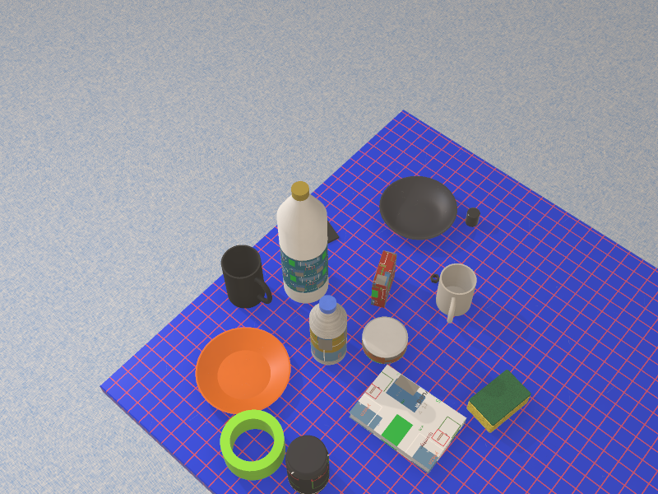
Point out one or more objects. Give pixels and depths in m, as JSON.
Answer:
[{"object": "book", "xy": [407, 418], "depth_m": 1.516}, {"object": "mug", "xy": [456, 283], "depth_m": 1.673}]

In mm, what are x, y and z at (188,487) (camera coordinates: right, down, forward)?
(-373, 640, 2292)

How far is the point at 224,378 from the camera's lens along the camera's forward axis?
1580 millimetres

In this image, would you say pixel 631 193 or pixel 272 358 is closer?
pixel 272 358

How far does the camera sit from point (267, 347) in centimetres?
160.4

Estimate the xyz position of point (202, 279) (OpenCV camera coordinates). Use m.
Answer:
(-0.388, 0.100, 2.645)

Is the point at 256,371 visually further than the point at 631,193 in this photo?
No

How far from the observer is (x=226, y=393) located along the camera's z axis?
156.3cm

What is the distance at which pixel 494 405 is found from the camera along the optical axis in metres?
1.507

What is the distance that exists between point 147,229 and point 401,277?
128.1cm

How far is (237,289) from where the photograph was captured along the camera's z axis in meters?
1.605

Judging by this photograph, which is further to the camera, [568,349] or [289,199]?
[568,349]

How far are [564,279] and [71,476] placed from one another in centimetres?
142.3

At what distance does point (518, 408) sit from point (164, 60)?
2.116 metres

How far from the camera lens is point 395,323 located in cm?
160.3

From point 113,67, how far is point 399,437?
6.962 ft

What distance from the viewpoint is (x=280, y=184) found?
2.842 metres

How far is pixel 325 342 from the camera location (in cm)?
151.9
